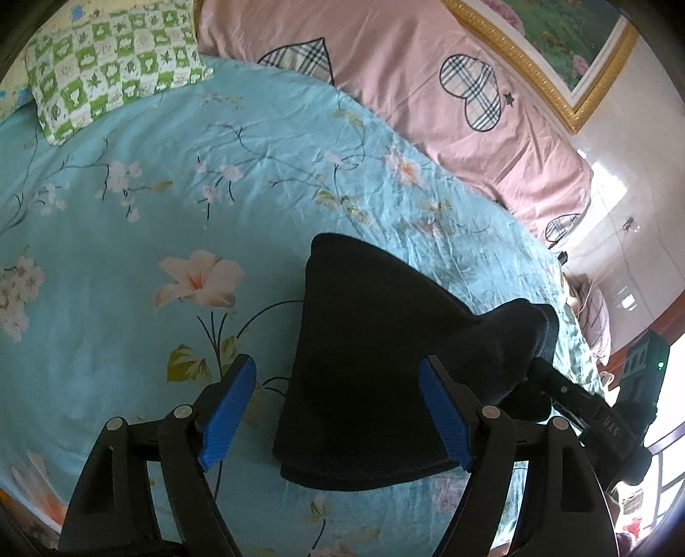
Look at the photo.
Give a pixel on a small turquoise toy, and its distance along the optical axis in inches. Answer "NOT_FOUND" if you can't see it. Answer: NOT_FOUND
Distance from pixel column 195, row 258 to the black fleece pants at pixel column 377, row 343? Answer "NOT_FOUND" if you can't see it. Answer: around 5.7 inches
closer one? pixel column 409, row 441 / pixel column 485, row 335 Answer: pixel column 409, row 441
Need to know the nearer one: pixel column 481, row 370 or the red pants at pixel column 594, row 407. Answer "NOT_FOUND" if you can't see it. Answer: NOT_FOUND
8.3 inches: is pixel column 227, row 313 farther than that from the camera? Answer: nope
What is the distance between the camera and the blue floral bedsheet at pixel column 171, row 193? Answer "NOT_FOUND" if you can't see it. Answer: around 7.9 inches
